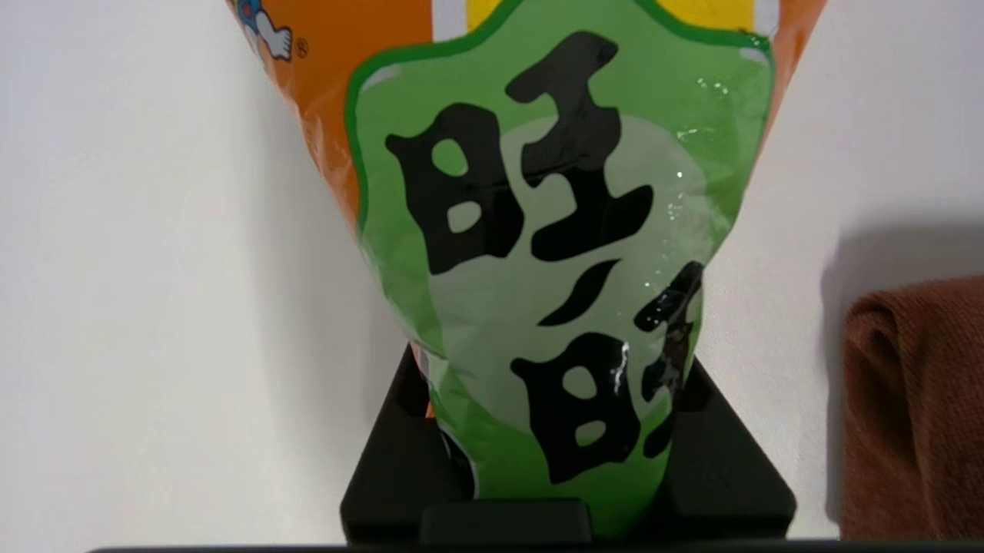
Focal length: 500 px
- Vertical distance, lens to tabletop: 6.5 inches
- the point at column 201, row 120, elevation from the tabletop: 0.0 inches
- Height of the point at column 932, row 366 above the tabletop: 1.3 inches
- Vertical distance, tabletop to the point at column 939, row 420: 1.5 inches
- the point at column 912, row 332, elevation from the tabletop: 1.0 inches
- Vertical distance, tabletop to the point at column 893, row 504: 0.7 inches
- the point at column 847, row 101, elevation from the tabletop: 0.0 inches
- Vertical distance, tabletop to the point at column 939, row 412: 1.4 inches
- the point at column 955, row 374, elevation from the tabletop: 1.4 inches
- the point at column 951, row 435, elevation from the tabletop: 1.6 inches
